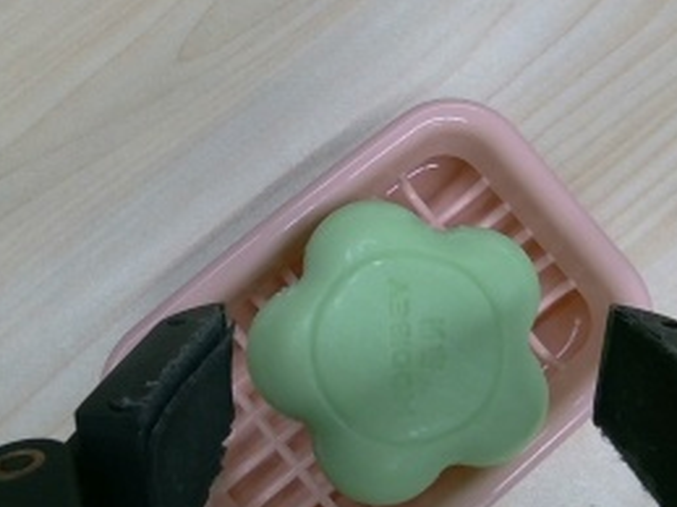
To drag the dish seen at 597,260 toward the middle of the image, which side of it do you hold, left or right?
left
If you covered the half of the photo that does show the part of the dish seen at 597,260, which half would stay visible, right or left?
left
